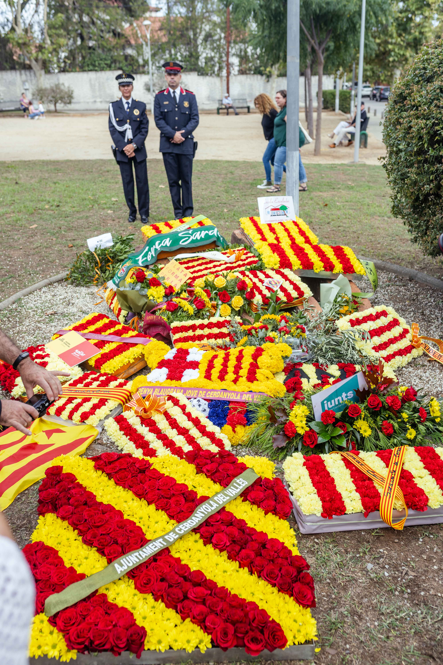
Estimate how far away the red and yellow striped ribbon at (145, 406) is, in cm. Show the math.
Edges: (125, 403), (165, 410)
True size ≈ 27.8 cm
Size in pixels = √((165 - 125)² + (410 - 403)²) = 41 px
Focal length ≈ 500 px
Distance = focal length · true size / size in pixels = 500 · 27.8 / 41 = 339.0 cm
